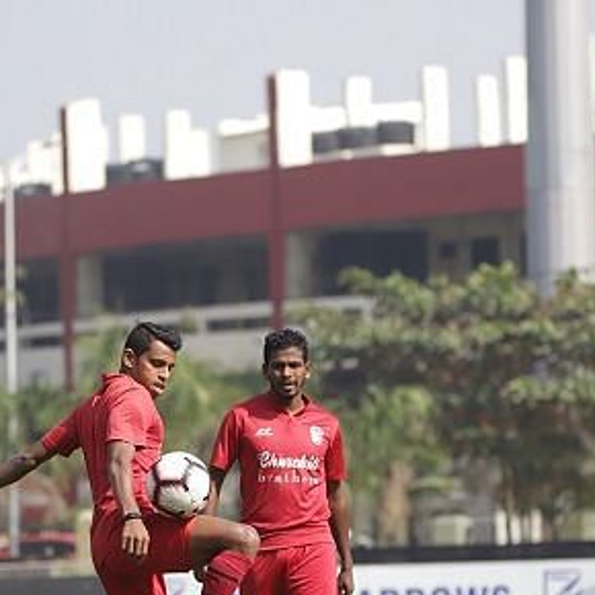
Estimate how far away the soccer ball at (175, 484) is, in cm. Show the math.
Opposite edges: (179, 450), (179, 517)
Actual size ≈ 28.8 cm
Size in the image = 517 - 450 = 67 px
Focal length ≈ 2780 px
Distance = focal length × actual size / size in the image = 2780 × 28.8 / 67 = 1195.0 cm
